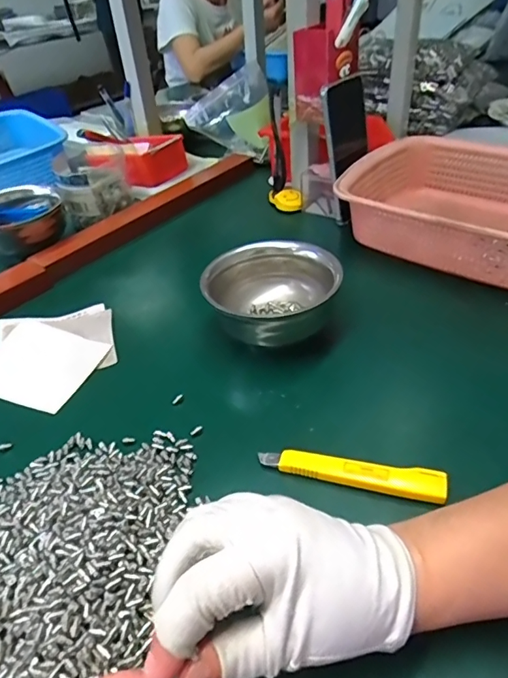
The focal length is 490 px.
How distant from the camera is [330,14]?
0.571m

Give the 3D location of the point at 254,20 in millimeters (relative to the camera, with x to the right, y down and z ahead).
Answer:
(2, -592, 906)

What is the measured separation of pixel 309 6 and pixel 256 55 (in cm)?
43.6

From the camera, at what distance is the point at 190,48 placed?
4.346 feet

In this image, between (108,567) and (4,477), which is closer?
(108,567)

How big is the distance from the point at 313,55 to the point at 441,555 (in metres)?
0.616

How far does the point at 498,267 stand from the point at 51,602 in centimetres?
46.6

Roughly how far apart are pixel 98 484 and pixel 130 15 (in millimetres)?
695

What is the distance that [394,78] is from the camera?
0.823m

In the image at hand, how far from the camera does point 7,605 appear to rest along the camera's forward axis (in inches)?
11.29

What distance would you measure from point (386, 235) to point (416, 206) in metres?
0.183

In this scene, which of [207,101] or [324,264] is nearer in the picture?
[324,264]

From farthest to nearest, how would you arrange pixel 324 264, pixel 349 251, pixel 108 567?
pixel 349 251, pixel 324 264, pixel 108 567

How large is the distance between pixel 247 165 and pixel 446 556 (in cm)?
71.0

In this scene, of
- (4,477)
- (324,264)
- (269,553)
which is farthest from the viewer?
(324,264)

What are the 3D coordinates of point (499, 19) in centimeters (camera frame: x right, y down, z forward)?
(66.6, -86.6, 132.3)

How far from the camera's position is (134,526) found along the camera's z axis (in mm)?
319

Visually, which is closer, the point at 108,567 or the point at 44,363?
the point at 108,567

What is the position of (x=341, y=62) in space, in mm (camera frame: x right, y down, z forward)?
(102, -321, 565)

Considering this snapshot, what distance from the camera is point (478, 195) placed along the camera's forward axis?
63.0 cm

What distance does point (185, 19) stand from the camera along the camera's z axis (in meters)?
1.351

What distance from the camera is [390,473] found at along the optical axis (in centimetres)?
33.5

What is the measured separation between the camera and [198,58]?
4.327 feet
